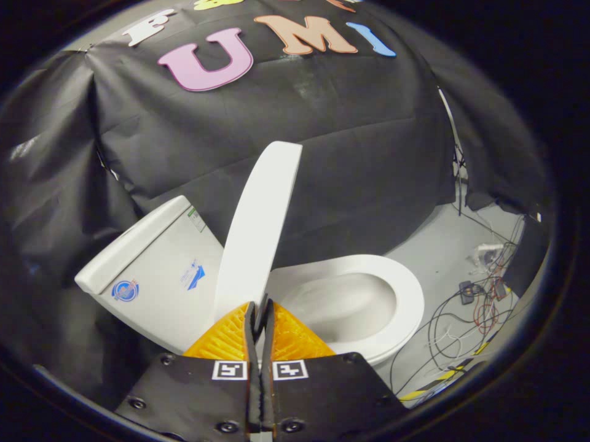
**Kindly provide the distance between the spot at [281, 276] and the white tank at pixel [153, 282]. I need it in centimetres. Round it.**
~22 centimetres

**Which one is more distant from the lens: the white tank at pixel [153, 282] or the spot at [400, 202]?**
The spot at [400, 202] is further.

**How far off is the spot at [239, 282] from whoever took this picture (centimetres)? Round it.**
The spot at [239, 282] sits about 12 centimetres away.

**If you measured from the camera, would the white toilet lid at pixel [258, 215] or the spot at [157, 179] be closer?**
That's the white toilet lid at pixel [258, 215].

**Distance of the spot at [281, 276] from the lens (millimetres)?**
Close to 362 millimetres.

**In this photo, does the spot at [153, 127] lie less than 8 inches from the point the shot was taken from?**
no

